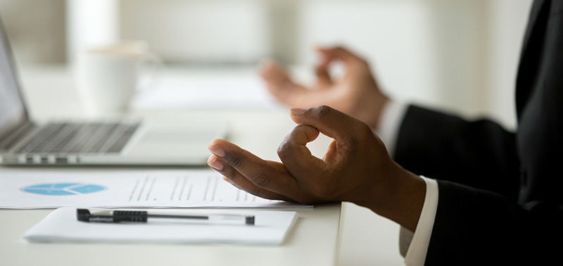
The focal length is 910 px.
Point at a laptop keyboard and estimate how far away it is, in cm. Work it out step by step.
Position in the image: (81, 138)
Edges: (19, 150), (136, 129)
Apparent span = sqrt((136 - 19)^2 + (150 - 129)^2) = 119 px
Real span ≈ 12.3 cm
Depth = focal length * real span / apparent span = 910 * 12.3 / 119 = 94.1 cm
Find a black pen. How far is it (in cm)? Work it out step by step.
Position in the image: (146, 216)
Edges: (76, 214), (253, 219)
Apparent span = sqrt((253 - 76)^2 + (219 - 214)^2) = 177 px
Real span ≈ 13.6 cm
Depth = focal length * real span / apparent span = 910 * 13.6 / 177 = 69.9 cm
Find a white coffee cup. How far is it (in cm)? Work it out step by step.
Position in the image: (114, 76)
Edges: (80, 98), (150, 52)
Apparent span = sqrt((150 - 80)^2 + (98 - 52)^2) = 84 px
Real span ≈ 11.0 cm
Depth = focal length * real span / apparent span = 910 * 11.0 / 84 = 119.2 cm
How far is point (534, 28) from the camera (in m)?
0.941
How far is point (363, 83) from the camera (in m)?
1.250
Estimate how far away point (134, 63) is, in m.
1.189
